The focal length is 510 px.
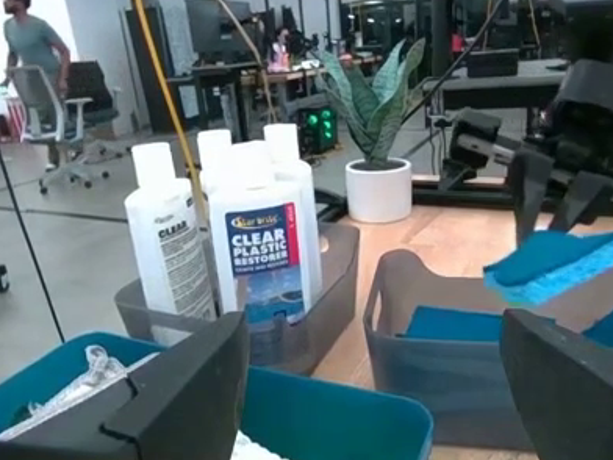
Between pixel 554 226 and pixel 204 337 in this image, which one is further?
pixel 554 226

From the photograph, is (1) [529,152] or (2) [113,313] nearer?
(1) [529,152]

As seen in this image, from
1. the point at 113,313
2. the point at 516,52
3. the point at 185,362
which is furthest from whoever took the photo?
the point at 113,313

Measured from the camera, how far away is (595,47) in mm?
374

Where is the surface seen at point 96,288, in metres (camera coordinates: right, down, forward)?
(-1.077, 0.303, 2.628)

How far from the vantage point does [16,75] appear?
437.5 centimetres

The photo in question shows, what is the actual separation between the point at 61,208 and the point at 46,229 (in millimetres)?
498

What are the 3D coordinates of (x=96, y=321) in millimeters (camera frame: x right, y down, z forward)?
(-946, 414, 2305)

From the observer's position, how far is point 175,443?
0.223ft

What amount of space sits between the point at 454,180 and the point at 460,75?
49.3cm

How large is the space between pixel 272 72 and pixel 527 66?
148.18 inches

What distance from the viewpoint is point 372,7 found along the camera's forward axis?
15.961 feet

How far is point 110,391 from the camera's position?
7.0 centimetres

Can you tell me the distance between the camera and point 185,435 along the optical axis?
0.232 feet

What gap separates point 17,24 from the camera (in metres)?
4.567

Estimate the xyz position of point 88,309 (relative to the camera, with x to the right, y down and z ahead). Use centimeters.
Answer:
(-103.3, 37.6, 242.8)

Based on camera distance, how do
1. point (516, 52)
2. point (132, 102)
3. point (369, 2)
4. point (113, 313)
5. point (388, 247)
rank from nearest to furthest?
point (388, 247) → point (516, 52) → point (113, 313) → point (369, 2) → point (132, 102)

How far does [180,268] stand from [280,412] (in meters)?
0.140

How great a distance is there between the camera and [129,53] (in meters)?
5.696

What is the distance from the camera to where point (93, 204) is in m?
4.133

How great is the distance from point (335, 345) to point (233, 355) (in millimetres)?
357

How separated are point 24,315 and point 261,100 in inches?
120.53

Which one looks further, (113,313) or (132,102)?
(132,102)
